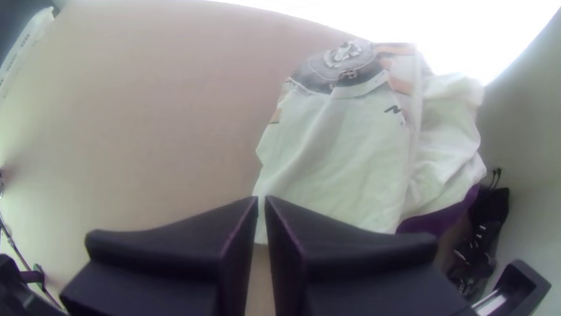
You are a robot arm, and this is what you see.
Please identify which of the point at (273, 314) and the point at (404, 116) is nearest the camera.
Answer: the point at (404, 116)
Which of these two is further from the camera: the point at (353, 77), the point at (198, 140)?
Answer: the point at (198, 140)
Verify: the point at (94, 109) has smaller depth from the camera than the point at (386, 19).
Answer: yes
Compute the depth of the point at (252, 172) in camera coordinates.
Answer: 0.332 meters
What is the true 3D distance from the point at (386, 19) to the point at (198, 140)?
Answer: 0.569 meters
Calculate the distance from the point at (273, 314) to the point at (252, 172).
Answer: 0.210 meters
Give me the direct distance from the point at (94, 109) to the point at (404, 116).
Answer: 0.516 meters
